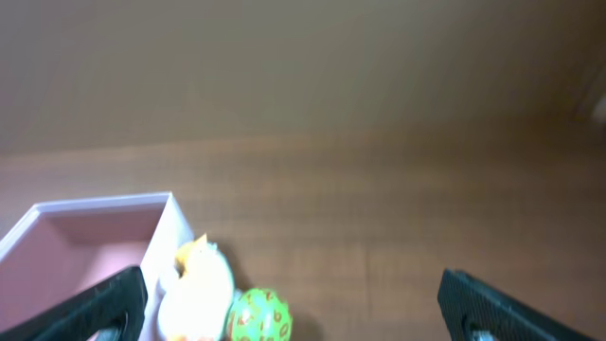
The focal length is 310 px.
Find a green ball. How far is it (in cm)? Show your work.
Pixel: (260, 317)
Edge pixels: (228, 314), (290, 314)
Span in pixels = 290 - 228 = 62 px
Real span ≈ 5.9 cm
Distance from the camera = focal length · real span / span in pixels = 310 · 5.9 / 62 = 29.5 cm
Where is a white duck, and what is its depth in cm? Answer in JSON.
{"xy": [197, 290], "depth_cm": 31.3}
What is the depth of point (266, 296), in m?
0.30
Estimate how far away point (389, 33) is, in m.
0.52
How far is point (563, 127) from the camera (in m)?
0.58
